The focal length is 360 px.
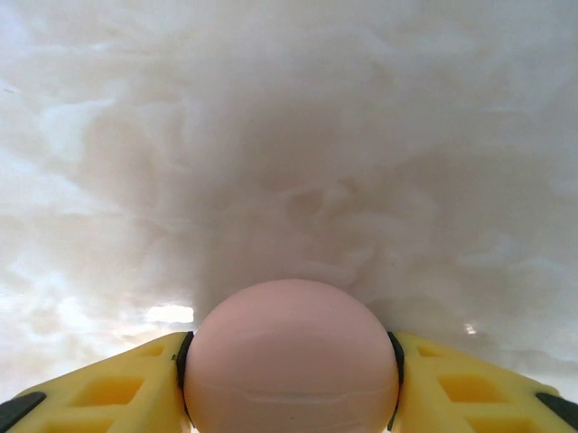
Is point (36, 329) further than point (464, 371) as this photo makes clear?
Yes

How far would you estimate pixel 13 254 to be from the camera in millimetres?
103

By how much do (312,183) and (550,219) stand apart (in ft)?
0.182

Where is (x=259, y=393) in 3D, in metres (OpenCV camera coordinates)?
(-0.006, 0.036, 0.074)

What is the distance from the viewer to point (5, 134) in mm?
93

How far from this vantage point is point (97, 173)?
0.303 ft

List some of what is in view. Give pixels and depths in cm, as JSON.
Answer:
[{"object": "pale pink round charging case", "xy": [291, 336], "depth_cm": 7.4}]

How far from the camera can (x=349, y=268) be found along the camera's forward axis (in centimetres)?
9.1

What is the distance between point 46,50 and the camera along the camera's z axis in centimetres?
8.5

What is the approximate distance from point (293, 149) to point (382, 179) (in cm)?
2.2

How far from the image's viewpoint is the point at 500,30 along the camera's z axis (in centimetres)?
7.2

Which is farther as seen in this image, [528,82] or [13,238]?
[13,238]

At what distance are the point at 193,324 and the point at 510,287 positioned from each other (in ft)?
0.277

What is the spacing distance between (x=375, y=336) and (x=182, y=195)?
0.189 ft

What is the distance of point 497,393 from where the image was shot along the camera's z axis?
67 millimetres

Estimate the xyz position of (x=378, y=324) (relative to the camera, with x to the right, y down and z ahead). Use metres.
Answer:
(0.021, 0.024, 0.082)

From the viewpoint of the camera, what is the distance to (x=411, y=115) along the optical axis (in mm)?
79
